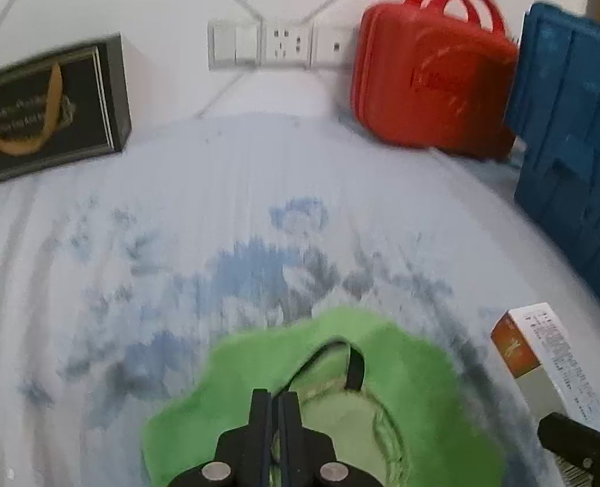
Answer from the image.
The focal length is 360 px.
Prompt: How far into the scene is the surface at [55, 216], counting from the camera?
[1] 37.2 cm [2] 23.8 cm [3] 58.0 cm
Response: [1] 37.2 cm

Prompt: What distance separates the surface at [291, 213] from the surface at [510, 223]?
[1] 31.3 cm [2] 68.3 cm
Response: [1] 31.3 cm

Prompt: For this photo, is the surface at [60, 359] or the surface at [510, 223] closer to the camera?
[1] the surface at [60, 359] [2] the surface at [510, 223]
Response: [1] the surface at [60, 359]

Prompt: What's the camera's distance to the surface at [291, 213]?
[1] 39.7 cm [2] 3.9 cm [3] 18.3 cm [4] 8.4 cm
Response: [1] 39.7 cm

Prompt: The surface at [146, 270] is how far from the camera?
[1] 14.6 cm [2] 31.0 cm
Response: [2] 31.0 cm

